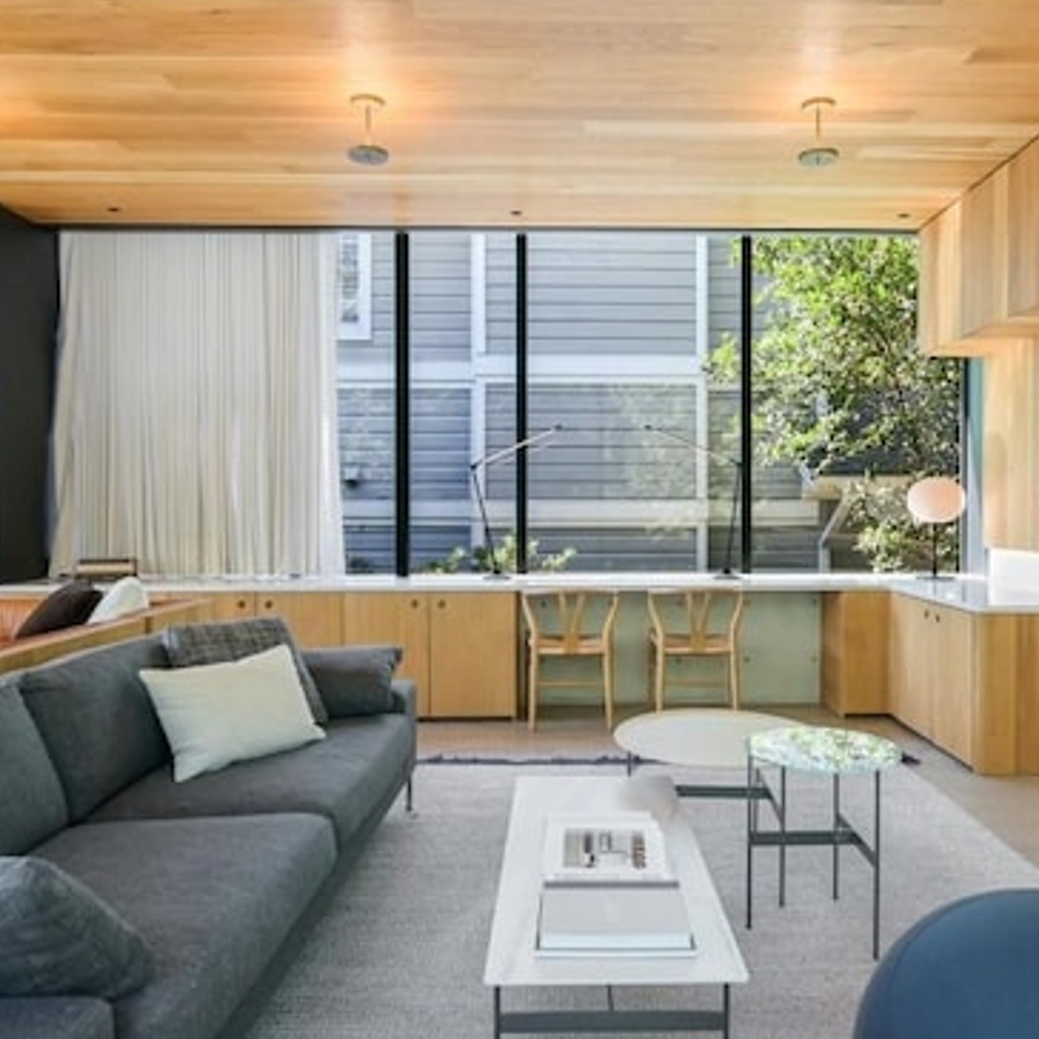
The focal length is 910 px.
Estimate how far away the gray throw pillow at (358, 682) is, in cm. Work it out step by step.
Edge pixels: (304, 661), (401, 661)
Actual size ≈ 34.8 cm
Size in pixels = 401 - 304 = 97 px
Distance = focal length * actual size / size in pixels = 910 * 34.8 / 97 = 326.5 cm
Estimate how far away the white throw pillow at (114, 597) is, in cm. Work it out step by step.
Edge pixels: (87, 623), (149, 604)
Actual size ≈ 25.6 cm
Size in pixels = sqrt((149 - 87)^2 + (623 - 604)^2) = 65 px
Distance = focal length * actual size / size in pixels = 910 * 25.6 / 65 = 358.4 cm
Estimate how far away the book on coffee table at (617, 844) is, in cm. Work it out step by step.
Edge pixels: (542, 848), (667, 849)
Actual size ≈ 29.9 cm
Size in pixels = sqrt((667 - 542)^2 + (849 - 848)^2) = 125 px
Distance = focal length * actual size / size in pixels = 910 * 29.9 / 125 = 217.7 cm
